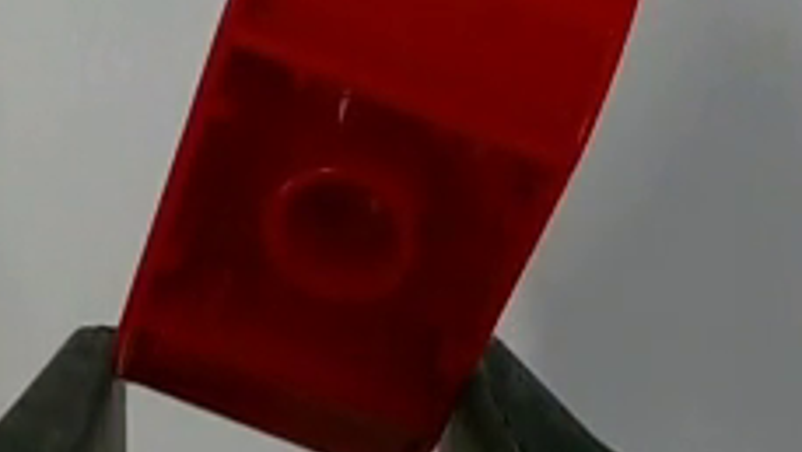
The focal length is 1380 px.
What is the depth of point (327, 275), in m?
0.12
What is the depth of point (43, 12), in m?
0.38
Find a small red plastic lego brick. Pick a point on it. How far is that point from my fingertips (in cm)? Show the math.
Where the fingertips would meet: at (287, 376), depth ≈ 14.9 cm
Small red plastic lego brick: at (432, 8), depth ≈ 11.3 cm
Forward = object depth - fingertip depth = 11.3 - 14.9 = -3.6 cm
Right of the fingertips ≈ 1.3 cm
Down from the fingertips ≈ -3.5 cm
Straight-line distance = √(forward² + right² + down²) = √((-3.6)² + 1.3² + (-3.5)²) = 5.2 cm
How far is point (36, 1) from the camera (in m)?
0.38
